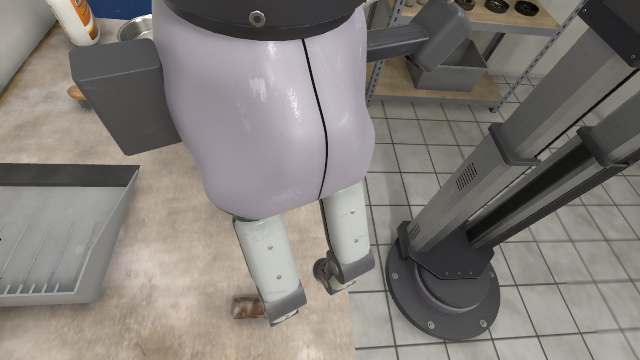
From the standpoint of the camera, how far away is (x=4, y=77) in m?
0.556

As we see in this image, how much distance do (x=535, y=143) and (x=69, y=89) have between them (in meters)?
0.918

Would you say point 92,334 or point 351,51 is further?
point 92,334

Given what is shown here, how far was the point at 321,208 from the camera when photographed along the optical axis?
0.130m

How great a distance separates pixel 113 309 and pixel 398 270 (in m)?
1.058

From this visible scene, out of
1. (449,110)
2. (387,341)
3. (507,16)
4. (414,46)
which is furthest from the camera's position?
(449,110)

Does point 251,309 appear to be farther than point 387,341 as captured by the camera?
No

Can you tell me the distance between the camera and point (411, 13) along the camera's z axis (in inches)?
54.37

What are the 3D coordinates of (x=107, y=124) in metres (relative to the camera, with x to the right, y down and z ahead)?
(-0.062, -0.016, 0.086)

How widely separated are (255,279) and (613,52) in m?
0.659

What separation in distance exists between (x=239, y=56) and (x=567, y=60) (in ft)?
2.322

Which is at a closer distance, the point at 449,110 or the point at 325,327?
the point at 325,327

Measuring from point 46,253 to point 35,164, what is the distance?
167 millimetres

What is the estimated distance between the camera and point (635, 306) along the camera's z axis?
4.308 feet

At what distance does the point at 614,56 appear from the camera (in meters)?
0.474

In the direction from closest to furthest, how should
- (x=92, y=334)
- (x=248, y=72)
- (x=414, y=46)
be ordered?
(x=248, y=72), (x=414, y=46), (x=92, y=334)

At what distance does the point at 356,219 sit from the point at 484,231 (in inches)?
46.56

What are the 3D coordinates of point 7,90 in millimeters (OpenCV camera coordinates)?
(-580, -166, 547)

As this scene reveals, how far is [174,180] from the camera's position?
48.5 centimetres

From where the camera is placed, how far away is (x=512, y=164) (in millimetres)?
678

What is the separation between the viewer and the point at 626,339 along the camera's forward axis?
48.34 inches

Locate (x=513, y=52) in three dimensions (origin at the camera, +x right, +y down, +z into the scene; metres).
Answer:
(1.335, -0.880, 2.036)

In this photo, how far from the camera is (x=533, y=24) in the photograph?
4.814 feet
